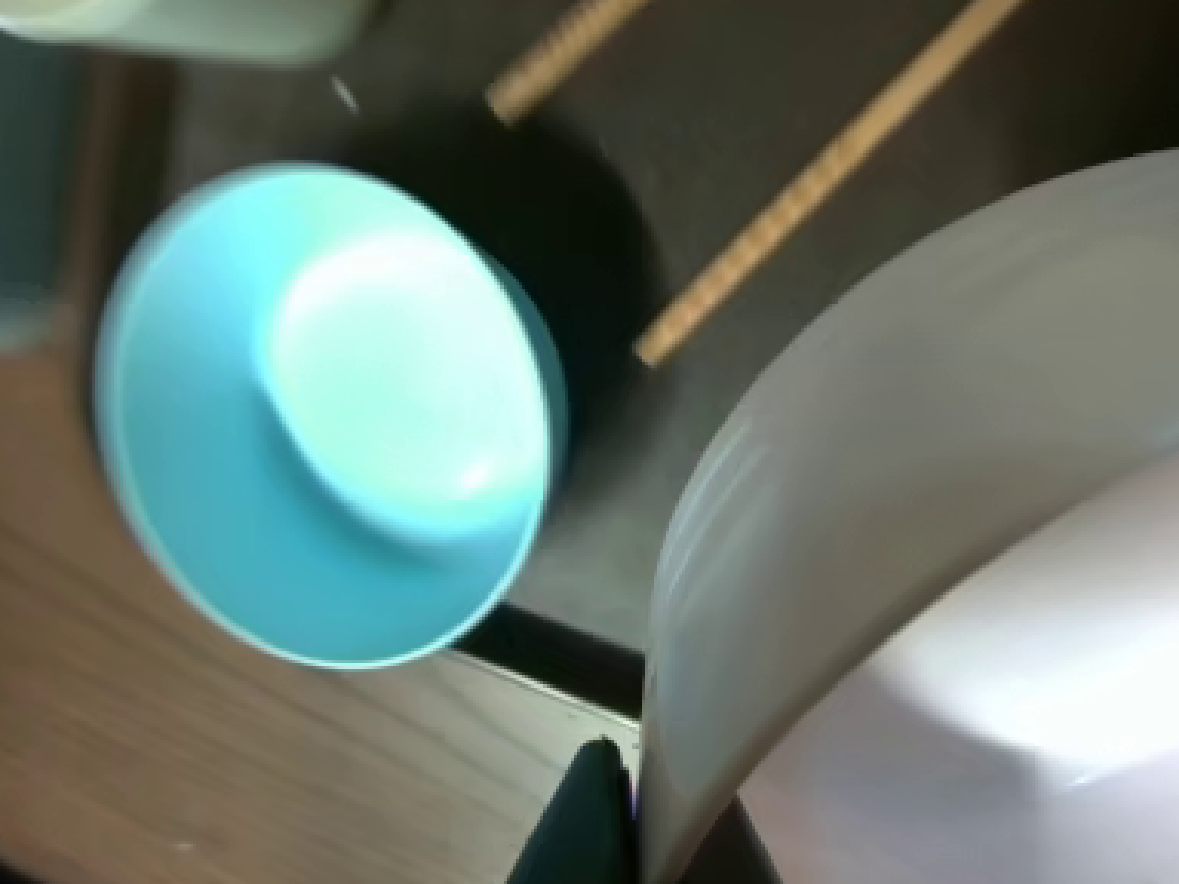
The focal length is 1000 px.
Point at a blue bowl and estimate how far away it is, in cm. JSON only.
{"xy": [330, 397], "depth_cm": 28.2}
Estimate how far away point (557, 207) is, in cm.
25.6
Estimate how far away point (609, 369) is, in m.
0.26
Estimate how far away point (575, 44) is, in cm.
24.5
